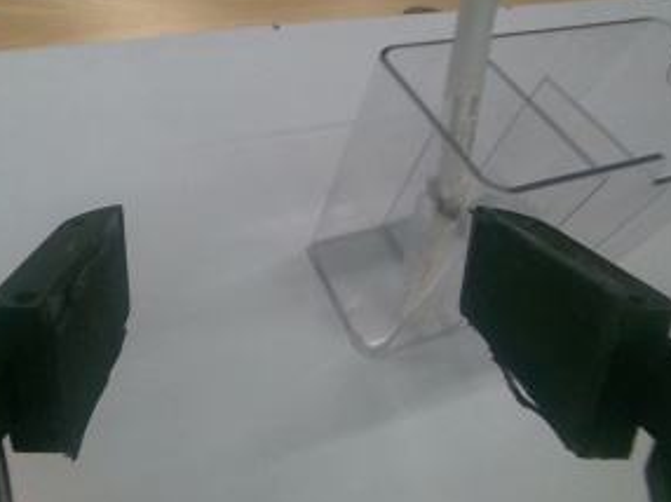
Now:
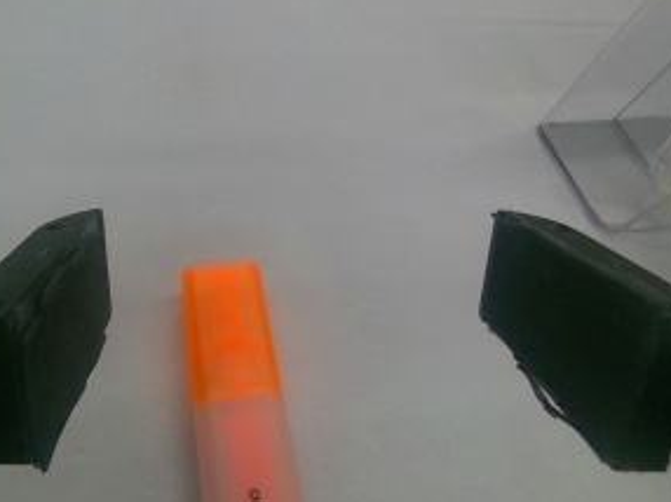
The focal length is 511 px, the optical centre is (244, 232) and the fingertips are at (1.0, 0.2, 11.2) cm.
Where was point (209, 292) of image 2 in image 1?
out of view
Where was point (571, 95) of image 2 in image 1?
[332, 207]
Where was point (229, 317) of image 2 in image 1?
out of view
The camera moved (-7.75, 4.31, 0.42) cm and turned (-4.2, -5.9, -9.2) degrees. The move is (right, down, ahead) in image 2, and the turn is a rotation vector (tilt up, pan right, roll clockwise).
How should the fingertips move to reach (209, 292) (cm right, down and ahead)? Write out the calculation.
Match in image 1: out of view, so can't triangulate
Estimated depth ≈ 14.6 cm
Right of the camera = (x − centre x) × depth ÷ focal length = (209 − 244) × 14.6 ÷ 511 = -1.0 cm
Down from the camera = (y − centre y) × depth ÷ focal length = (292 − 232) × 14.6 ÷ 511 = 1.7 cm
Offset = (right, down, depth) − fingertips = (-1.0, 1.7, 14.6) − (1.0, 0.2, 11.2) = (-2.0, 1.5, 3.4) cm
Is that point where the fingertips would close? no
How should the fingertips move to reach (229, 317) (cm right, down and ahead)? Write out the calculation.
Match in image 1: out of view, so can't triangulate
Estimated depth ≈ 14.3 cm
Right of the camera = (x − centre x) × depth ÷ focal length = (229 − 244) × 14.3 ÷ 511 = -0.4 cm
Down from the camera = (y − centre y) × depth ÷ focal length = (317 − 232) × 14.3 ÷ 511 = 2.4 cm
Offset = (right, down, depth) − fingertips = (-0.4, 2.4, 14.3) − (1.0, 0.2, 11.2) = (-1.4, 2.2, 3.1) cm
Is that point where the fingertips would close? no
